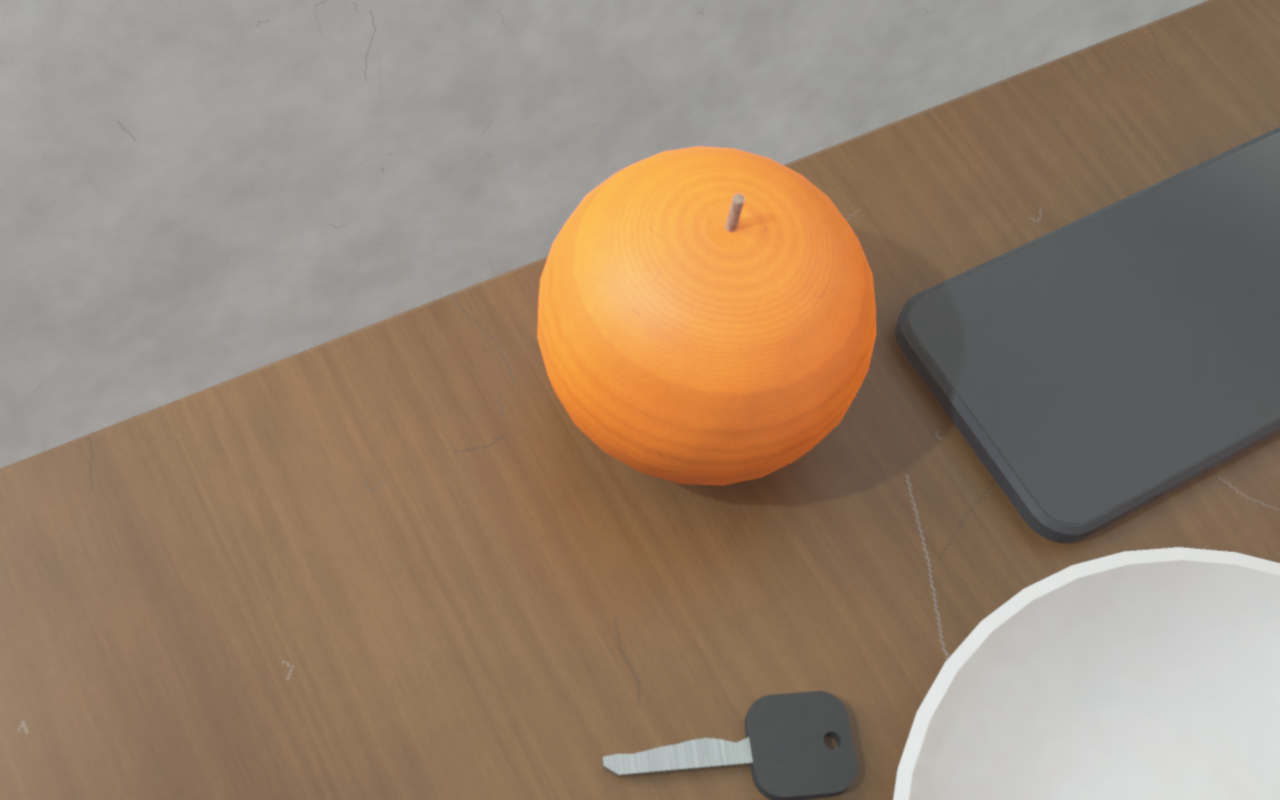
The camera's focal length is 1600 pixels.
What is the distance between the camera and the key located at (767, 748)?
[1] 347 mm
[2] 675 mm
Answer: 1
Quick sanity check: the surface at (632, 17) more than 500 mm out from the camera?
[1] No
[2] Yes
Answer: 2
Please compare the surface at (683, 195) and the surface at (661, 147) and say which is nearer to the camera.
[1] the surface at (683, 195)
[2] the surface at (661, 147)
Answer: 1
